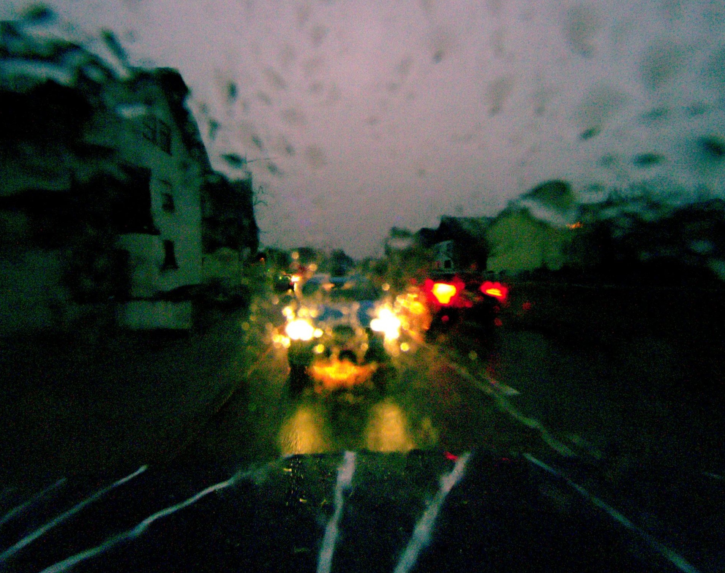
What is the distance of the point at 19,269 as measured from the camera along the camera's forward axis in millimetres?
7604

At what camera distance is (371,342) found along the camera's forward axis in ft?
17.2

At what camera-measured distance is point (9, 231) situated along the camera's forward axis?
7.47 meters

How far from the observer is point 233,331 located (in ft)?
33.1

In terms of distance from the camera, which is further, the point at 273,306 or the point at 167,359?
the point at 273,306

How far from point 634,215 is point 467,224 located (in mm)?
28717

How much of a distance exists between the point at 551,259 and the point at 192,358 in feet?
126

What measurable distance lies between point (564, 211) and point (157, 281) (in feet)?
127

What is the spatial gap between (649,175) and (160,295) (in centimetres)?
3655

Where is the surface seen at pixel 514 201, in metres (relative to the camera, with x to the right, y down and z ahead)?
(17.97, -10.02, 41.34)

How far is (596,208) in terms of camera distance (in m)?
33.5

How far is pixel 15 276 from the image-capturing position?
7607 mm

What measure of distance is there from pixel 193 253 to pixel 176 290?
2998 mm

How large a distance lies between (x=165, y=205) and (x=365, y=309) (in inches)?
565

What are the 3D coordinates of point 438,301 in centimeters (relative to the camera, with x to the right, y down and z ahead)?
(174, 35, 798)

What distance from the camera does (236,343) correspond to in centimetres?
863

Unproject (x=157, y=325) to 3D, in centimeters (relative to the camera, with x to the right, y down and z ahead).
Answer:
(-484, 93, 802)

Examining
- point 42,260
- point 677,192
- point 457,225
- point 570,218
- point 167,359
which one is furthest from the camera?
point 457,225

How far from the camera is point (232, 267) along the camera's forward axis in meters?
28.7

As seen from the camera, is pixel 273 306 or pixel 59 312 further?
pixel 273 306

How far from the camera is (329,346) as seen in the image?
16.7 feet

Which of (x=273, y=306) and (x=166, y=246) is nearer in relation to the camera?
(x=166, y=246)

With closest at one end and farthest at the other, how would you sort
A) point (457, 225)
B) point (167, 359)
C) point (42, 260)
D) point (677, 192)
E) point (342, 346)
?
point (342, 346) < point (167, 359) < point (42, 260) < point (677, 192) < point (457, 225)
